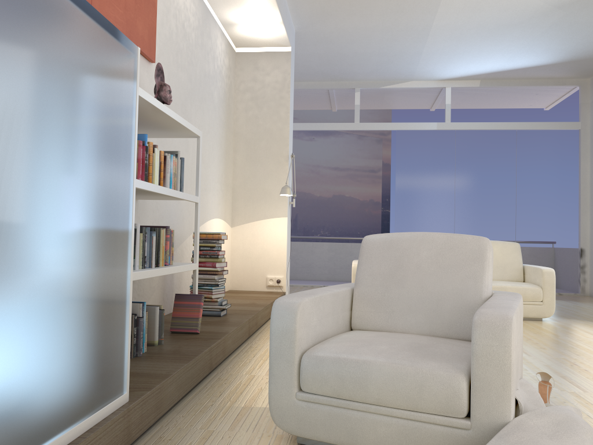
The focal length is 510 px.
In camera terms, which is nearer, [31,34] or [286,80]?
[31,34]

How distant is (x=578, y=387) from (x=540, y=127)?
21.8 feet

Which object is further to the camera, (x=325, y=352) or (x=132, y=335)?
(x=132, y=335)

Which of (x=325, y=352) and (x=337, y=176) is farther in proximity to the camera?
(x=337, y=176)

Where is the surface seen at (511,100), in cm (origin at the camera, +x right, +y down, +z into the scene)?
(401, -228, 960)

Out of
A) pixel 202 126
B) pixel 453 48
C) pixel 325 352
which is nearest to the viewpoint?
pixel 325 352

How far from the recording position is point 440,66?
26.5 ft

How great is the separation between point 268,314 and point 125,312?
10.5ft

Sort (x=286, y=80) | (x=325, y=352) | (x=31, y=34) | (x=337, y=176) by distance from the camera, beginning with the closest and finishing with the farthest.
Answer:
(x=31, y=34), (x=325, y=352), (x=286, y=80), (x=337, y=176)

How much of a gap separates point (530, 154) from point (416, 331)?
729 cm

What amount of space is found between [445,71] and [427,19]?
6.76 feet

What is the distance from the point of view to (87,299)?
1684 millimetres

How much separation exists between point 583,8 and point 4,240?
6.73m

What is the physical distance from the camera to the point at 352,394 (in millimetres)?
1902

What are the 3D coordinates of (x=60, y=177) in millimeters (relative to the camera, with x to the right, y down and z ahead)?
(-697, -133, 1516)

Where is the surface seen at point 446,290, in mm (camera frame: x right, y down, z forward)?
(683, 307, 2334)

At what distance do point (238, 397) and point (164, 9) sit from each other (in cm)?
310

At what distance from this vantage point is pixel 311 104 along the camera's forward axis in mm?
10136

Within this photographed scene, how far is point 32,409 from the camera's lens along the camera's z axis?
1401mm

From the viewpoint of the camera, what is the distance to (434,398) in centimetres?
177

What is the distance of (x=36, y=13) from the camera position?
139cm

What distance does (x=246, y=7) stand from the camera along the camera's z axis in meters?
5.39

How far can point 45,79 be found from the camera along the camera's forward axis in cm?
143
